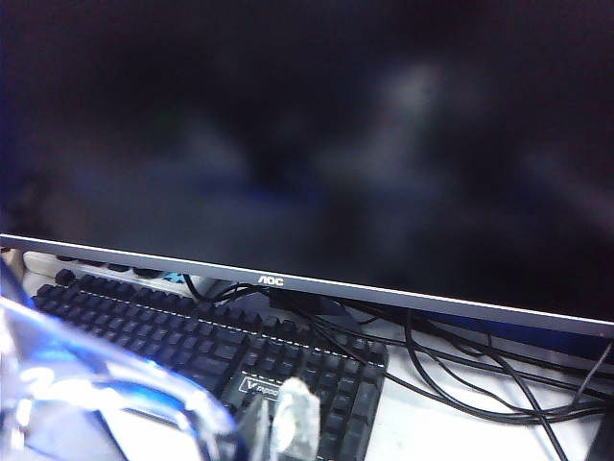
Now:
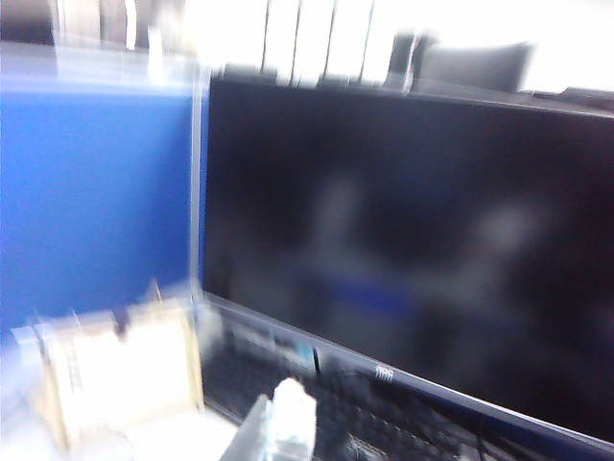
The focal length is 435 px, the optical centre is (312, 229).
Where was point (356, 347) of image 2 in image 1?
[225, 257]
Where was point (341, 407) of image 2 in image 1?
[227, 338]
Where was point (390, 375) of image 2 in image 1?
[279, 284]
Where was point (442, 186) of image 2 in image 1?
out of view
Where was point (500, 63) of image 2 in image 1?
out of view
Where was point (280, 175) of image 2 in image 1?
out of view
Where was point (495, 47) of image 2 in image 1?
out of view
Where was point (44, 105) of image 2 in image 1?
out of view
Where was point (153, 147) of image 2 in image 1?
out of view
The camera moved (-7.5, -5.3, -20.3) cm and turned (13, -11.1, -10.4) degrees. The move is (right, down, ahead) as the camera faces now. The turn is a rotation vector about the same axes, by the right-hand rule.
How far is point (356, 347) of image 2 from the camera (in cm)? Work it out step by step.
In image 1: (225, 257)
Lens distortion: small
Corrected for the turn = (225, 257) rotated by (-13, 11.1, 10.4) degrees = (296, 348)
Disparity in x = 296 − 356 = -60 px
Pixels from centre = 296 − 312 = -16 px
Depth = (focal length × move right − pixels from centre × move ahead) ÷ disparity = (435 × (-7.5) − (-16) × (-20.3)) ÷ (-60) = (-3262.5 − 324.8) ÷ (-60) = -3587.3 ÷ (-60) = 59.8 cm
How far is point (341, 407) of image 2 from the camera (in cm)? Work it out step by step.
In image 1: (227, 338)
Lens distortion: small
Corrected for the turn = (227, 338) rotated by (-13, 11.1, 10.4) degrees = (280, 436)
Disparity in x = 280 − 341 = -61 px
Pixels from centre = 280 − 312 = -32 px
Depth = (focal length × move right − pixels from centre × move ahead) ÷ disparity = (435 × (-7.5) − (-32) × (-20.3)) ÷ (-61) = (-3262.5 − 649.6) ÷ (-61) = -3912.1 ÷ (-61) = 64.1 cm
